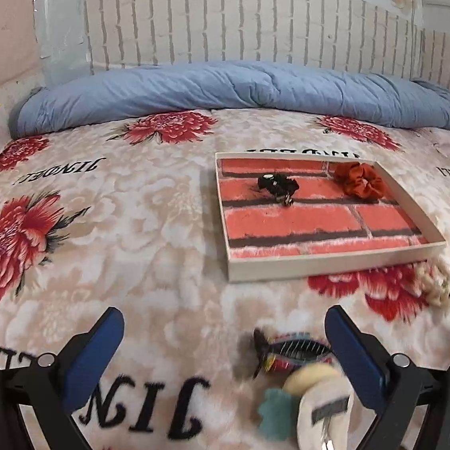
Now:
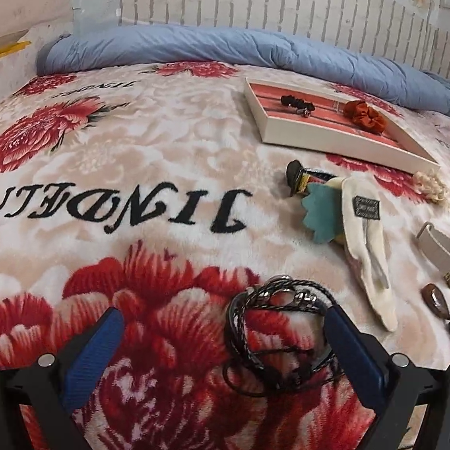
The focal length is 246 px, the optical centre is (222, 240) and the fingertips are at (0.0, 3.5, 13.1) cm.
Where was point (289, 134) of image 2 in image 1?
[260, 271]
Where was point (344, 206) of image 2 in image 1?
[300, 421]
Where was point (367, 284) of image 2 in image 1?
out of view
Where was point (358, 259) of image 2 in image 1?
out of view
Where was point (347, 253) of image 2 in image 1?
out of view
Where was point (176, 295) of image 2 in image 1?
out of view
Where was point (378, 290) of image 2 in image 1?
out of view
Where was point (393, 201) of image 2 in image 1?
[383, 333]
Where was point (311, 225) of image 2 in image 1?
[266, 432]
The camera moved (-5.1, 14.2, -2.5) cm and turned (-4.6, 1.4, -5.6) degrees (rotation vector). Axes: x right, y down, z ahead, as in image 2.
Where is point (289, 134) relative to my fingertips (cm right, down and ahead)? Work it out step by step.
In image 1: (260, 271)
Lens distortion: too large to triangulate
Depth by eye ≈ 26.8 cm
Right of the camera ≈ 8.0 cm
Down from the camera ≈ -12.7 cm
Offset = (right, down, depth) − fingertips = (8.0, -12.7, 26.8) − (0.0, 3.5, 13.1) = (8.0, -16.2, 13.7) cm
Is that point where the fingertips would close? no
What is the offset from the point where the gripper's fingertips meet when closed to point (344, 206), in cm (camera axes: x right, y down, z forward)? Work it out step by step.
In image 1: (300, 421)
Lens distortion: too large to triangulate
Depth by eye ≈ 16.2 cm
Right of the camera ≈ 8.8 cm
Down from the camera ≈ -2.5 cm
Offset = (right, down, depth) − fingertips = (8.8, -2.5, 16.2) − (0.0, 3.5, 13.1) = (8.8, -6.0, 3.1) cm
Is that point where the fingertips would close? no
